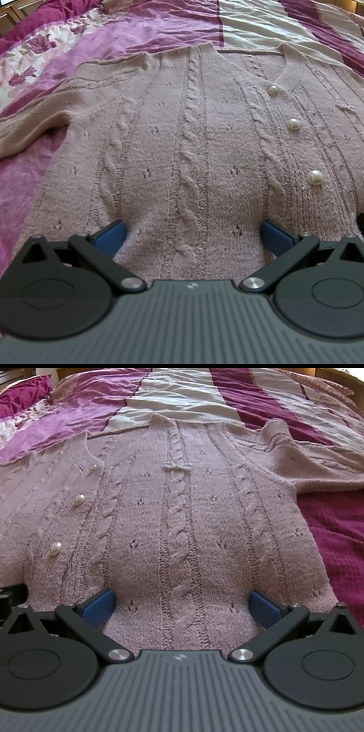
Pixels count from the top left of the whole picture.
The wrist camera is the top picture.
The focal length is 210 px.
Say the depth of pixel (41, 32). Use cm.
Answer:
Estimated at 47.7 cm.
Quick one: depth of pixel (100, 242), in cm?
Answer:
10.1 cm from the camera.
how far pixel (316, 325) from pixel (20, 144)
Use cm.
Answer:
Looks like 30.3 cm.
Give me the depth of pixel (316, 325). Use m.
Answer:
Estimated at 0.035 m.
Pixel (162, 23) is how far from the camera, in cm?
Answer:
Roughly 48.8 cm from the viewpoint.
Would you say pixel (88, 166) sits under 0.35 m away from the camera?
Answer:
yes
